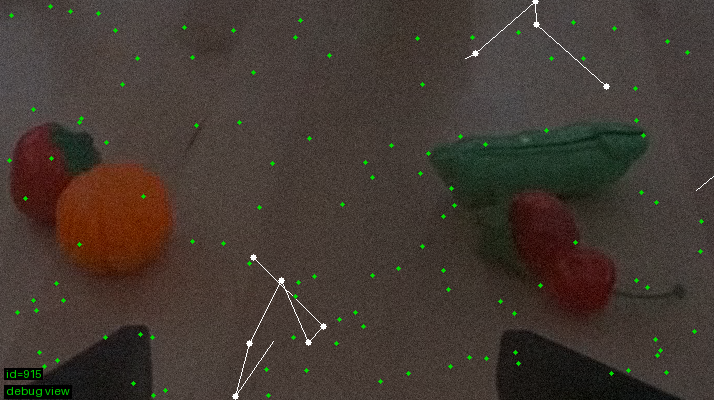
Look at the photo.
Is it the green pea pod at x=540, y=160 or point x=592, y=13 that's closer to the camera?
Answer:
green pea pod at x=540, y=160
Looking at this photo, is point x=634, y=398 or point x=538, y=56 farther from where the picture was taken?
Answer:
point x=538, y=56
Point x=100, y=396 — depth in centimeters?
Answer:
7.5
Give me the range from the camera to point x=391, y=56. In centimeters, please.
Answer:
42.3
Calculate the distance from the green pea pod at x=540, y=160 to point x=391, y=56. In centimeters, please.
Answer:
14.7
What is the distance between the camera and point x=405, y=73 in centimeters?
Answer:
41.0
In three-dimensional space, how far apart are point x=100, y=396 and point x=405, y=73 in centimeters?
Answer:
35.3
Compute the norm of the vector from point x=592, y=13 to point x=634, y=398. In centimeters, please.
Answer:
40.5
